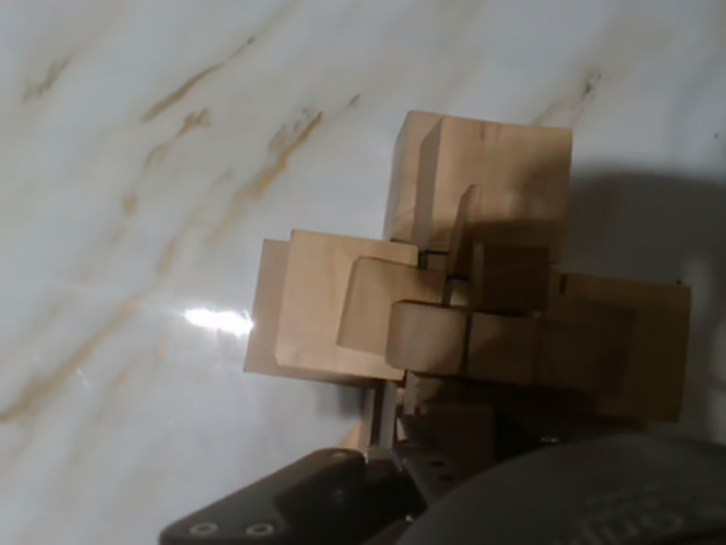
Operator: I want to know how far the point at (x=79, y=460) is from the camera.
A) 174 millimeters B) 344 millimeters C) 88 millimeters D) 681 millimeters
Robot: B)
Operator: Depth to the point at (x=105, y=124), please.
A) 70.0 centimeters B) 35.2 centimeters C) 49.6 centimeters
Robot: B)
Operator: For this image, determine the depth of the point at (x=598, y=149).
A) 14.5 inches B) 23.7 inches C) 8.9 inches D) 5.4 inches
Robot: A)
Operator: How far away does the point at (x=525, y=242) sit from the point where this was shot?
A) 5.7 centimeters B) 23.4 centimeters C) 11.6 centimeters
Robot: B)
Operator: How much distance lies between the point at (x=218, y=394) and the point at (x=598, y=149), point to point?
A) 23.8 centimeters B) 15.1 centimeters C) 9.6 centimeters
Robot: A)
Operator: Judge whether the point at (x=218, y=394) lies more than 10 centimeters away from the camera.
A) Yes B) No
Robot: A)
